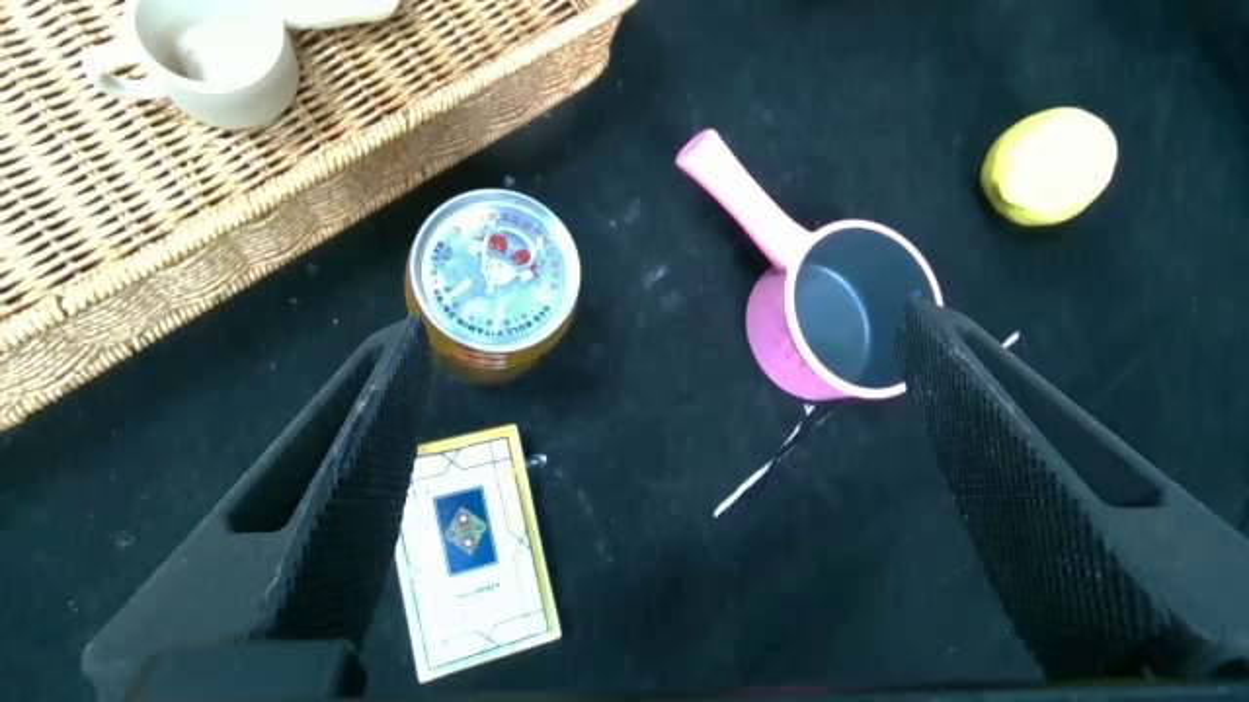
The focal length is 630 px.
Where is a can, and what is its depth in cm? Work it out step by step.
Position in the image: (492, 281)
Edge pixels: (453, 200), (536, 361)
Span in pixels = √((536 - 453)² + (361 - 200)²) = 181 px
Real span ≈ 6.5 cm
Distance = focal length · real span / span in pixels = 630 · 6.5 / 181 = 22.6 cm
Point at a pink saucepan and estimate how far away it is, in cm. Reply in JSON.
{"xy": [826, 303], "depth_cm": 35.0}
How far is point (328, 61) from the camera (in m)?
0.299
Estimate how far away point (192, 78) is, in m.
0.266
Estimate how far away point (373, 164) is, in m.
0.255
